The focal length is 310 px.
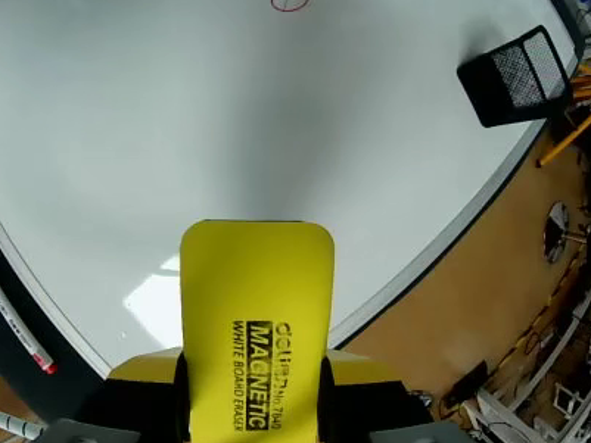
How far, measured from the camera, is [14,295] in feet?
0.652

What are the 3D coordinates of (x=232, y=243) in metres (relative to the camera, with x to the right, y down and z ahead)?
(-0.019, 0.007, 0.090)

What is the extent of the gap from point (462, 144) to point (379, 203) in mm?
118

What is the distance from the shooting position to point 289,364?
0.089 metres

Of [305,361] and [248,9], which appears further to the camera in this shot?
[248,9]

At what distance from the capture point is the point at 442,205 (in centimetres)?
28.0

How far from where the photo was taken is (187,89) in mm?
218

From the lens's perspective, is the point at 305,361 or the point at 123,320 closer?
the point at 305,361

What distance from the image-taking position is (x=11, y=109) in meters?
0.179

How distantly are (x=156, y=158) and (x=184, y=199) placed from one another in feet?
0.130

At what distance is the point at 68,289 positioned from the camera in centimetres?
21.1

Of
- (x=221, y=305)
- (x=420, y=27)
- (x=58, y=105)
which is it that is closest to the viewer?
(x=221, y=305)

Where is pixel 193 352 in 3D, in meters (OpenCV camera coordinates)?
(-0.030, 0.040, 0.084)

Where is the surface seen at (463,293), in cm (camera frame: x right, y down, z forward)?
(82.0, 34.2, 131.7)

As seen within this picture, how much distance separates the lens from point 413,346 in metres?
1.281

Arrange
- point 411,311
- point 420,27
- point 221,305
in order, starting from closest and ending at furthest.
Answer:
point 221,305
point 420,27
point 411,311

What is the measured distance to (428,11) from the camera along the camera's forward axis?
0.257 metres

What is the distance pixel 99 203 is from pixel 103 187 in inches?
0.54

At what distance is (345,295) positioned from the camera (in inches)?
10.49

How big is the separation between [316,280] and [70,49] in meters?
0.280

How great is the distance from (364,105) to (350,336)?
0.682 feet

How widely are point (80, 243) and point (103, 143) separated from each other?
0.281ft

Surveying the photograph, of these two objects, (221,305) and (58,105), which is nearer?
(221,305)
